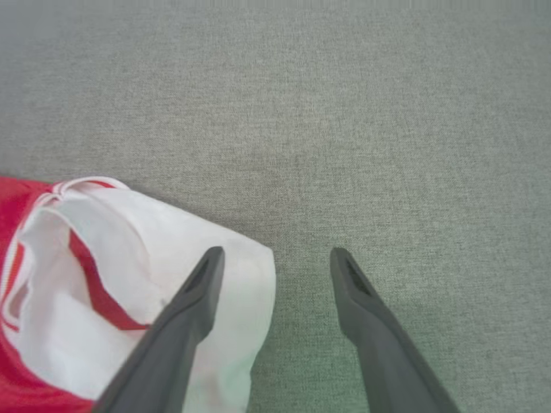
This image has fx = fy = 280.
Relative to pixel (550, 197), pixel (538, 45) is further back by 4.8 cm.
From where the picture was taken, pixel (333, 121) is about 17.1 cm away.
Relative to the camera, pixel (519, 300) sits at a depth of 13.8 cm.
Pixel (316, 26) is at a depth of 20.4 cm.
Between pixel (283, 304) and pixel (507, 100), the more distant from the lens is pixel (507, 100).
